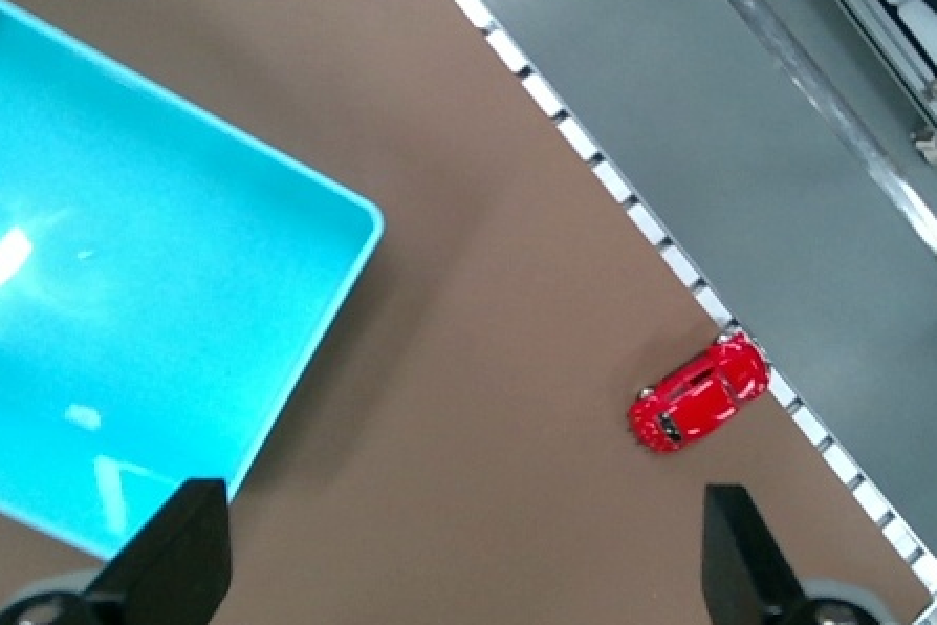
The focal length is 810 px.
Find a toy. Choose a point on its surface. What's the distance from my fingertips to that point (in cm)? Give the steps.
Where the fingertips would meet: at (474, 503), depth ≈ 16.4 cm
Toy: at (701, 395), depth ≈ 55.9 cm
Ahead = object depth - fingertip depth = 55.9 - 16.4 = 39.5 cm
Right of the fingertips ≈ 13.0 cm
Down from the fingertips ≈ 6.9 cm
Straight-line distance = √(ahead² + right² + down²) = √(39.5² + 13.0² + 6.9²) = 42.2 cm
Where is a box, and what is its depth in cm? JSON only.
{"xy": [168, 309], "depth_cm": 53.7}
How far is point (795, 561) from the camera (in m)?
0.609
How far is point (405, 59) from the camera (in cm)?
55.9
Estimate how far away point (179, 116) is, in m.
0.534
